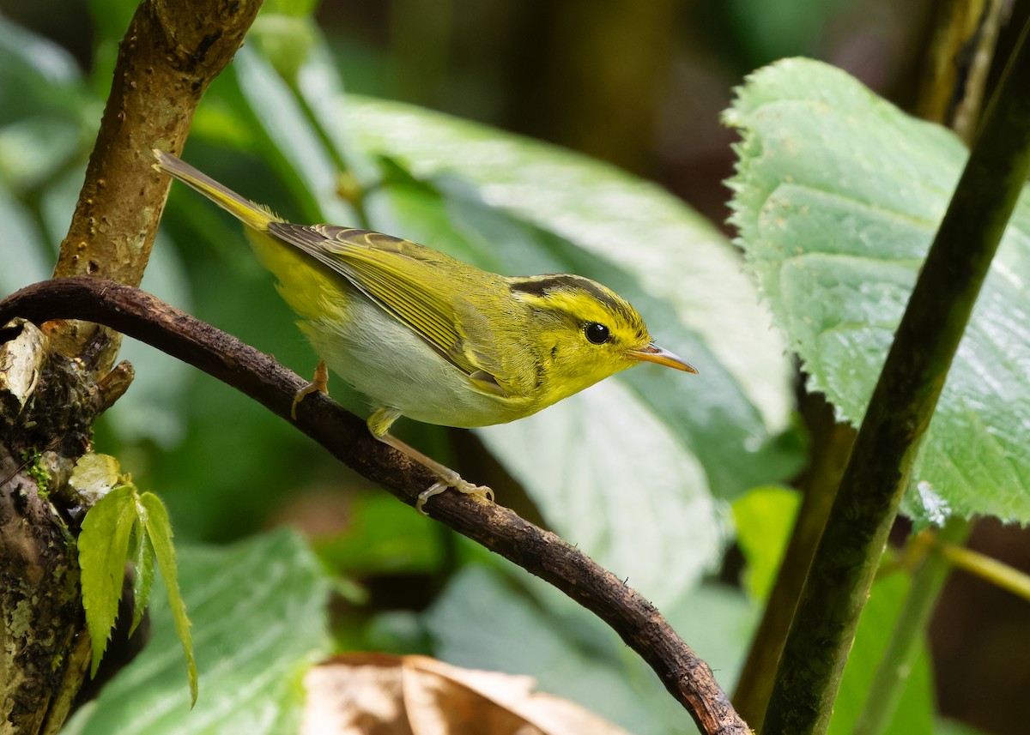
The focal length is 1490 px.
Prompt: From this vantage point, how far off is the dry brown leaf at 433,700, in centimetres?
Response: The camera is 23.1 cm from the dry brown leaf at 433,700.

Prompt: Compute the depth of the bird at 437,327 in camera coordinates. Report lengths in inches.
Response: The bird at 437,327 sits about 10.5 in away.

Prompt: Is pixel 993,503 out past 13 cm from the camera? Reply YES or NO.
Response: YES.

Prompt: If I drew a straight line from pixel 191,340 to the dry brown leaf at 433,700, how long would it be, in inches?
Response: About 2.9 in, straight-line.

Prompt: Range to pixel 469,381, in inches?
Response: Roughly 10.2 in from the viewpoint.

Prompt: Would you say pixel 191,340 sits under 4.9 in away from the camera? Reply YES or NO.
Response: NO.

